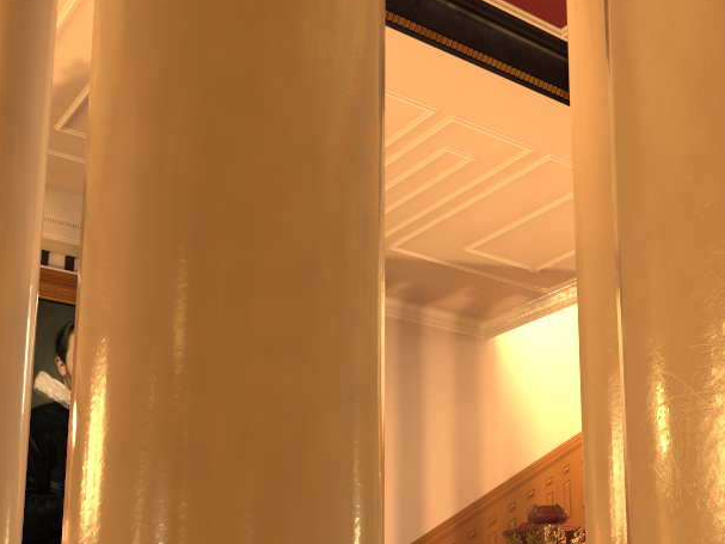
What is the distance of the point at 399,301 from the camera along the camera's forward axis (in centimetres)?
1207

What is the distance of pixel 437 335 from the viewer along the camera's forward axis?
12.3 metres

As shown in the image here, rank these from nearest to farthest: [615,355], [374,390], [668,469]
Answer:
[668,469] < [374,390] < [615,355]

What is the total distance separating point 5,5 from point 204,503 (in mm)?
4112

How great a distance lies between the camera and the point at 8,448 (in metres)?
4.06

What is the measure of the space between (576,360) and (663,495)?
13.4 m

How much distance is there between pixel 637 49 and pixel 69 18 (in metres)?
7.22

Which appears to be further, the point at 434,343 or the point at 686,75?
the point at 434,343

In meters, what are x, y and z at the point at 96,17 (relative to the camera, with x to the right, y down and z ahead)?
(-0.31, -0.29, 1.32)

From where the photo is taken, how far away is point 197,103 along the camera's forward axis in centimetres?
116

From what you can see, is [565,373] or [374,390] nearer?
[374,390]

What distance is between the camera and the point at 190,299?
107 centimetres

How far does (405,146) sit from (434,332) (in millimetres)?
3951

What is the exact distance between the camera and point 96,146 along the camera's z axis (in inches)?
47.9

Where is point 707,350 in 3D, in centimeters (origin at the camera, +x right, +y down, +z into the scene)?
(15, 3, 44)

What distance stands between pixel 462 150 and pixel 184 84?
7.76m

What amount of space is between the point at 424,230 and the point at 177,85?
908 cm

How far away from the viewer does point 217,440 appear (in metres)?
1.02

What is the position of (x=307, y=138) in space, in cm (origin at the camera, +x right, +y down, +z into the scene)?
(-6, -14, 117)

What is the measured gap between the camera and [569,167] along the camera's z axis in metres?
9.09

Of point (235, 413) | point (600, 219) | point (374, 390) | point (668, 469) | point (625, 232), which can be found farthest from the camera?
point (600, 219)

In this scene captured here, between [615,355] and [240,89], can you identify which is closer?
[240,89]

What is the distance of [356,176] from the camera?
1.20m
